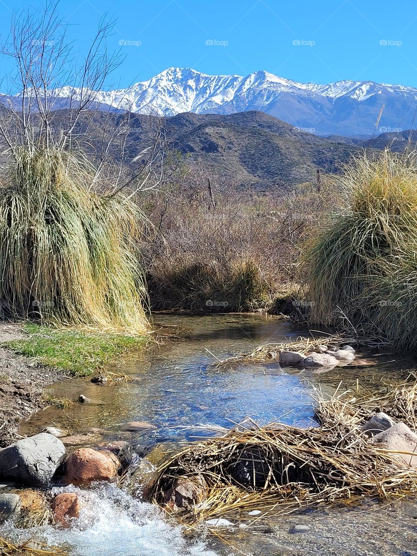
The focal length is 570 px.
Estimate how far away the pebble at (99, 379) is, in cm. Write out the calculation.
Edge pixels: (90, 380), (107, 379)
True span ≈ 20.8 cm
Span in pixels = √((107 - 90)² + (380 - 379)²) = 17 px
Depth = focal length · true span / span in pixels = 570 · 20.8 / 17 = 697.4 cm
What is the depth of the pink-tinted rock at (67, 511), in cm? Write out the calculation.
Edge pixels: (66, 492), (66, 527)
True span ≈ 23.2 cm
Span in pixels = 527 - 492 = 35 px
Depth = focal length · true span / span in pixels = 570 · 23.2 / 35 = 377.8 cm
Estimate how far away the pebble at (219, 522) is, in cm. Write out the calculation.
Edge pixels: (206, 523), (231, 522)
True span ≈ 16.1 cm
Span in pixels = √((231 - 206)² + (523 - 522)²) = 25 px
Depth = focal length · true span / span in pixels = 570 · 16.1 / 25 = 367.1 cm
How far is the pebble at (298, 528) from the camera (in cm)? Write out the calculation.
Edge pixels: (290, 528), (310, 528)
True span ≈ 12.2 cm
Span in pixels = 310 - 290 = 20 px
Depth = focal length · true span / span in pixels = 570 · 12.2 / 20 = 347.7 cm
